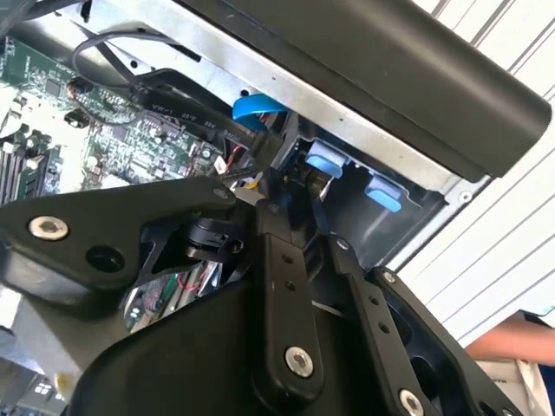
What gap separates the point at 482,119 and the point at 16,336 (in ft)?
0.487

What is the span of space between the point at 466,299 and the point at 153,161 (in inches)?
14.80

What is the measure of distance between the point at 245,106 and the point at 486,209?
0.979ft

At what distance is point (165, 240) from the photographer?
0.302 ft

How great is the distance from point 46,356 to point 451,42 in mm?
142

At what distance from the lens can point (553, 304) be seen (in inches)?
20.86

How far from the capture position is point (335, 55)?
11.3cm

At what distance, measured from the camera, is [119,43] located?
17.8 centimetres

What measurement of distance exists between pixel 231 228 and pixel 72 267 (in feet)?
0.162

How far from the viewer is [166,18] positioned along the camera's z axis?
110mm

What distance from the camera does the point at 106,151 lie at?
0.298 m

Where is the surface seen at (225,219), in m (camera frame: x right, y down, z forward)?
(-0.016, 0.004, 0.106)

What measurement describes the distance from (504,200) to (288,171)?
27.8cm

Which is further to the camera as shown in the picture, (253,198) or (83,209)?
(253,198)

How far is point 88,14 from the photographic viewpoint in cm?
17.1

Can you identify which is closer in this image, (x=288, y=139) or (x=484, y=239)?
(x=288, y=139)

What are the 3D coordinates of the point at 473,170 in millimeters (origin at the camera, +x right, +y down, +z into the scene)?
(76, -15, 132)

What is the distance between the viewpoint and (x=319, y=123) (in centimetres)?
12.6

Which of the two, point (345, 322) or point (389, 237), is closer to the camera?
point (345, 322)

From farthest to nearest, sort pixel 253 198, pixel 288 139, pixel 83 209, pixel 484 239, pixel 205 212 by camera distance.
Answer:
pixel 484 239
pixel 288 139
pixel 253 198
pixel 205 212
pixel 83 209

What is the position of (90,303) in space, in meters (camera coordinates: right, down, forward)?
(-0.035, 0.018, 0.063)

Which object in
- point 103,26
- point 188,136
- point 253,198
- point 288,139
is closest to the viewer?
point 253,198

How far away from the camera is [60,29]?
25.9 centimetres
